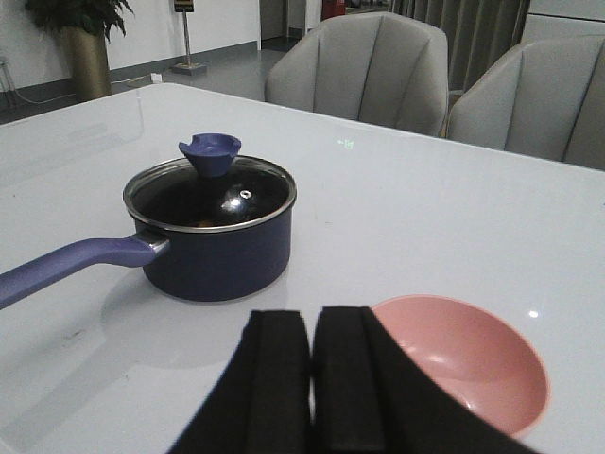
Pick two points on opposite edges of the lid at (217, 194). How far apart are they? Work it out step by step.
Real size ≈ 16.7 cm
Edge pixels: (124, 197), (295, 192)
Size in pixels = √((295 − 124)² + (197 − 192)²) = 171 px
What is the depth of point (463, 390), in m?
0.363
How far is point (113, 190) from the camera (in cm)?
66.1
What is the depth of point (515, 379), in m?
0.342
